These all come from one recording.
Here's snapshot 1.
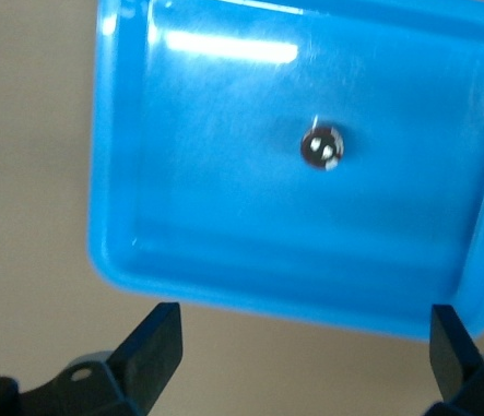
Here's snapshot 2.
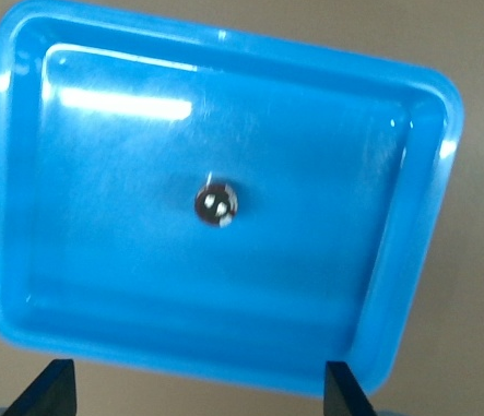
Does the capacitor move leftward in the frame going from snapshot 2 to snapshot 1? No
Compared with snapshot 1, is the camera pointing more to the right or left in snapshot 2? Right
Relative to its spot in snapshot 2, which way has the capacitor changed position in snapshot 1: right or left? Right
